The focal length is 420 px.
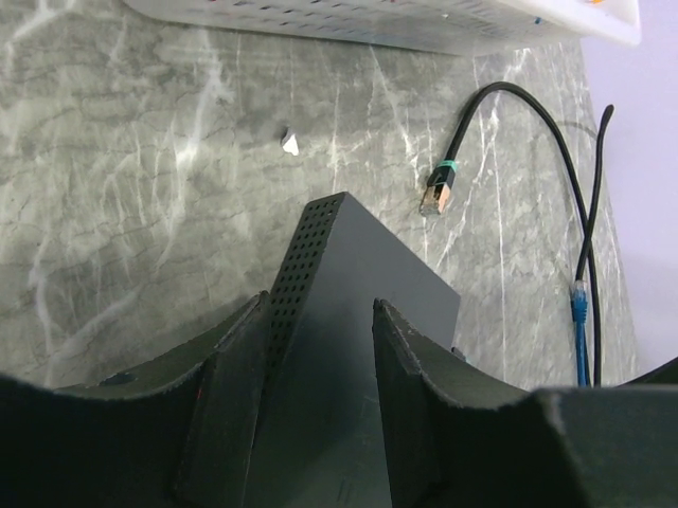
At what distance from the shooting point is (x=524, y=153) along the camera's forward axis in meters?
0.39

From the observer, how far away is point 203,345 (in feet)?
0.32

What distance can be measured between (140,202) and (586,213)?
0.54 m

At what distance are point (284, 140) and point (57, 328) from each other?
11.4cm

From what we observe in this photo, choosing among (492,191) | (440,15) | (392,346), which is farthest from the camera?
(492,191)

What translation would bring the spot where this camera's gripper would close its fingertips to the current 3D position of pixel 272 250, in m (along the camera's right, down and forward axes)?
(-0.021, -0.020, 0.025)

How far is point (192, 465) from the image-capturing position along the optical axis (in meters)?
0.07

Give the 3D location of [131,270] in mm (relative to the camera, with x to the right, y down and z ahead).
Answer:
(-67, 4, 134)

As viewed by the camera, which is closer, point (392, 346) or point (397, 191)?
point (392, 346)

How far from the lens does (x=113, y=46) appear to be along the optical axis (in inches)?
5.43

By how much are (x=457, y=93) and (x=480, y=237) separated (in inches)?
4.27

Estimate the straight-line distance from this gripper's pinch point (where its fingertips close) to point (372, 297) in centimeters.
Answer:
3.6

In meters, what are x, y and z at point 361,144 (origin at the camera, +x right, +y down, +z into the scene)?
(0.013, -0.060, 0.223)

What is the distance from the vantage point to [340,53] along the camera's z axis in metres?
0.22

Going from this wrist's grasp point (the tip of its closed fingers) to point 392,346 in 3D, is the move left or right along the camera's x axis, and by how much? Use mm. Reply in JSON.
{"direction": "right", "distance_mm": 19}

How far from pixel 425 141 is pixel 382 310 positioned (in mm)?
171

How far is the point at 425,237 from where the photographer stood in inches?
10.05

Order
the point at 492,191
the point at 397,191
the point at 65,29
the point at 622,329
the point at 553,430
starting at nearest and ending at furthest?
the point at 553,430 < the point at 65,29 < the point at 397,191 < the point at 492,191 < the point at 622,329

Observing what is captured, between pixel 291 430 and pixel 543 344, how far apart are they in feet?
1.00

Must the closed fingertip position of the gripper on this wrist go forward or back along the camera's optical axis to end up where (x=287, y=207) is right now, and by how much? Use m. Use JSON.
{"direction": "forward", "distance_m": 0.033}

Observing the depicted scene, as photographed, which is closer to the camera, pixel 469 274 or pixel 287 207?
pixel 287 207

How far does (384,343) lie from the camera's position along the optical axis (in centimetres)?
11.7

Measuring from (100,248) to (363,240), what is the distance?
0.10 m

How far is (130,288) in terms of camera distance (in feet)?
0.44

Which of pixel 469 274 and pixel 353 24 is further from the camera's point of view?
pixel 469 274

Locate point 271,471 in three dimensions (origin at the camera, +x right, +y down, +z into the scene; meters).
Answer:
(-0.021, 0.069, 0.133)

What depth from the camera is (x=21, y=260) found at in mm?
114
